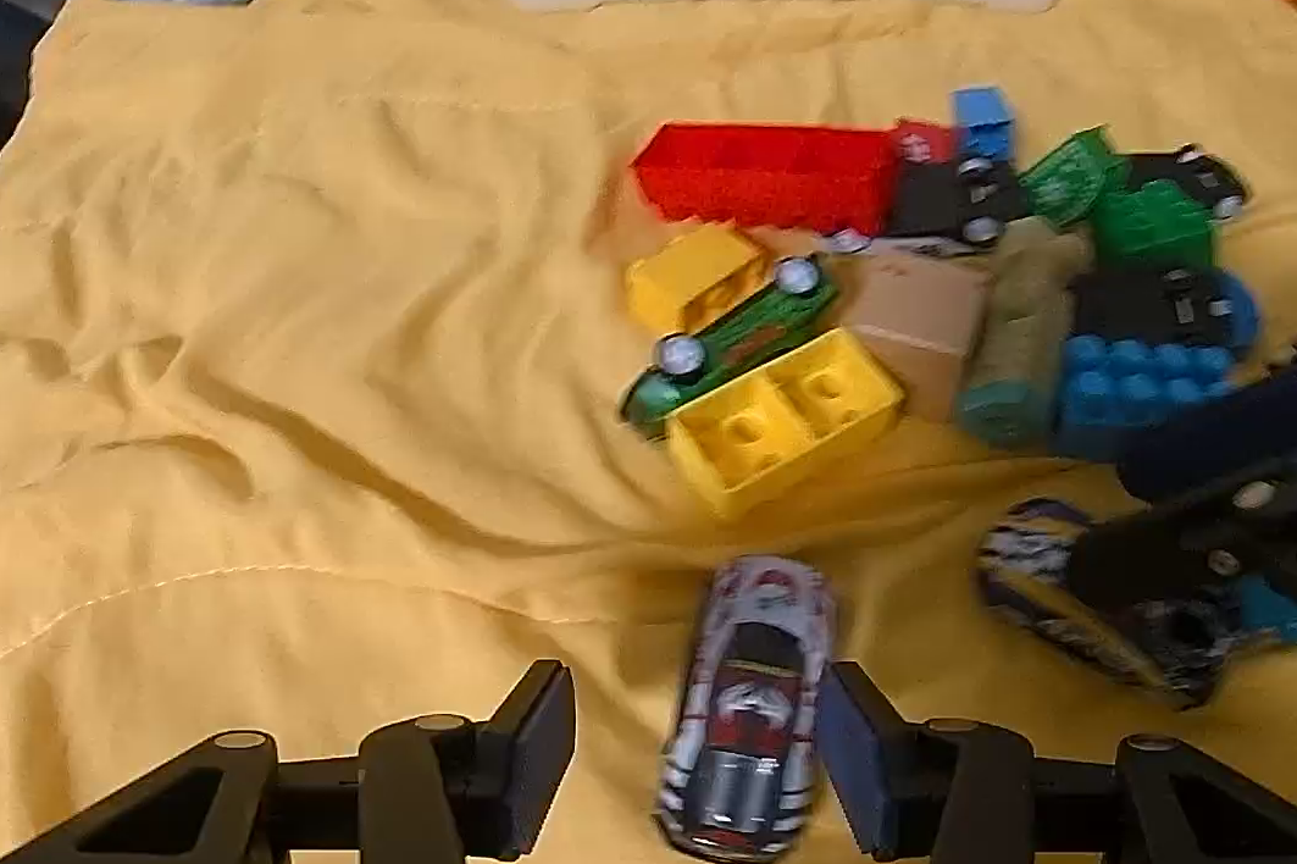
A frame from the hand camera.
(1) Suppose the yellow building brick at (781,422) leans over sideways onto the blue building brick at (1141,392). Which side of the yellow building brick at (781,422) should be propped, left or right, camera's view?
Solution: Right.
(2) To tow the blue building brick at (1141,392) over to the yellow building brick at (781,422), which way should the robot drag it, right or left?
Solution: Left.
